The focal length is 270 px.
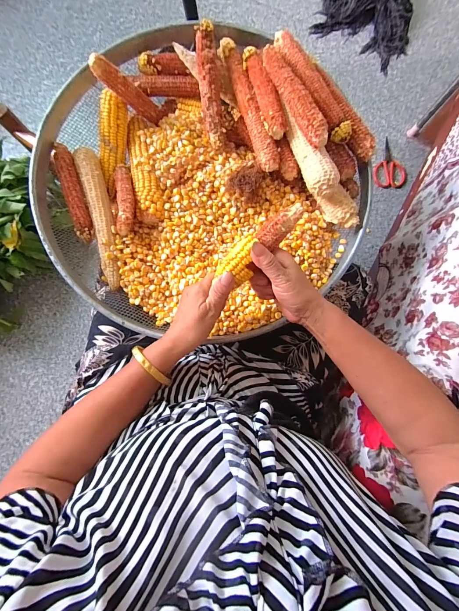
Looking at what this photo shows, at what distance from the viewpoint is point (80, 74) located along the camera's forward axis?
16.52 inches

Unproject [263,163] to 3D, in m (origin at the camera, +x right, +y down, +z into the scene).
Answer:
(0.051, -0.216, 0.407)

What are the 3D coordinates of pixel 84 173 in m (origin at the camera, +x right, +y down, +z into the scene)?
(-0.230, -0.209, 0.424)

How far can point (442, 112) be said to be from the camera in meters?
0.77

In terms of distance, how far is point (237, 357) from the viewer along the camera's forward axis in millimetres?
415

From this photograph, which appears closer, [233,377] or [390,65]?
[233,377]

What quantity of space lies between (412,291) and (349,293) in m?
0.10

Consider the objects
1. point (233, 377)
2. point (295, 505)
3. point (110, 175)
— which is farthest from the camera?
point (110, 175)

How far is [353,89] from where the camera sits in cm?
89.7

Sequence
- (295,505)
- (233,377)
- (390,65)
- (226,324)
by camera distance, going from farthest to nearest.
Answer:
(390,65)
(226,324)
(233,377)
(295,505)

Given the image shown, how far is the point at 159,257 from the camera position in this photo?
0.45 meters

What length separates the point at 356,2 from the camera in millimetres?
887

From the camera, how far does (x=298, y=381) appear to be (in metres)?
0.41

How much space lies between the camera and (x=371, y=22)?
35.22 inches

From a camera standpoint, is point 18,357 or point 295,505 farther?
point 18,357

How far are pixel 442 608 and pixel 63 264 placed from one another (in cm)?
50.1

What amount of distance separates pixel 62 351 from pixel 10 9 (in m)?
1.23

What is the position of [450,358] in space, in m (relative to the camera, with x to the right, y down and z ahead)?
(0.280, 0.067, 0.339)

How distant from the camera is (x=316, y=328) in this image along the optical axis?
0.33 meters

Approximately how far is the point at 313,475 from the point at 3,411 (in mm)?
932

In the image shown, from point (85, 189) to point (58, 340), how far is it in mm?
568

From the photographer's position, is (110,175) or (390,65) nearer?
(110,175)

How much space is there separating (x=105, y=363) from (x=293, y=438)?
0.30 m
